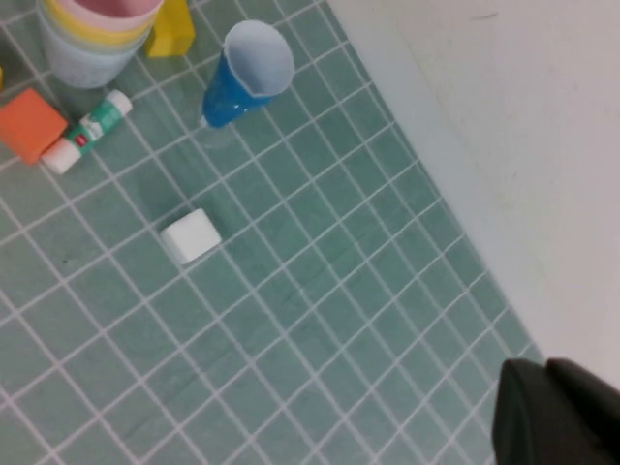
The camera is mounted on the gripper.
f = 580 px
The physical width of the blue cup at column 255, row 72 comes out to 5 cm.
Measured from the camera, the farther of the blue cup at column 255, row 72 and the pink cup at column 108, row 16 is the blue cup.
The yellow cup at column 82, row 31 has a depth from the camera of 37 cm.
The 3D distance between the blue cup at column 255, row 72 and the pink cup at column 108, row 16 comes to 14 cm.
